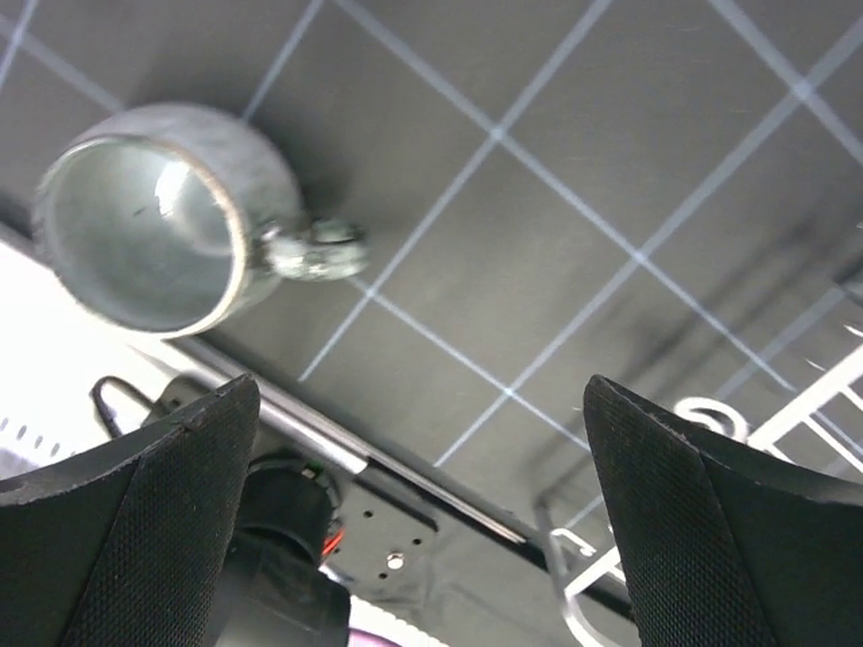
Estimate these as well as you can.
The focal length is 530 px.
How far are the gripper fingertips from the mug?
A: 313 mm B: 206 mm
B
